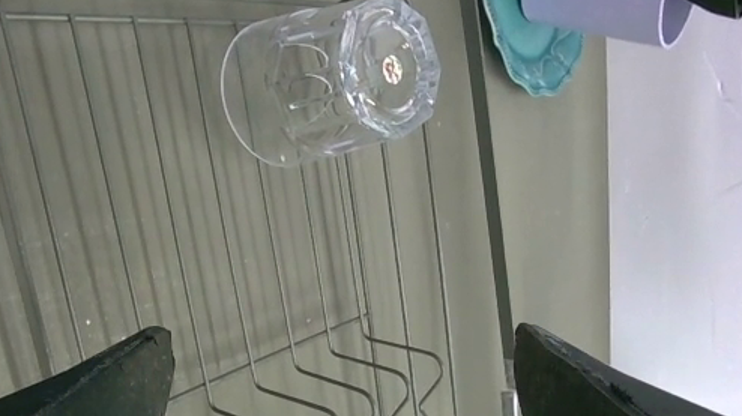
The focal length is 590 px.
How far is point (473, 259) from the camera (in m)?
0.532
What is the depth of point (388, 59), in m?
0.278
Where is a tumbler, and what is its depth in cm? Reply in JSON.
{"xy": [329, 75], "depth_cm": 26.4}
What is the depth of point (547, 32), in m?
0.585
